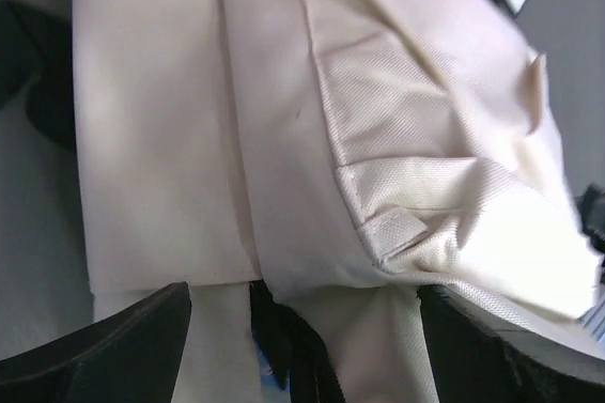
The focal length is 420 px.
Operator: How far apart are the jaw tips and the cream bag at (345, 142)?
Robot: about 2.2 inches
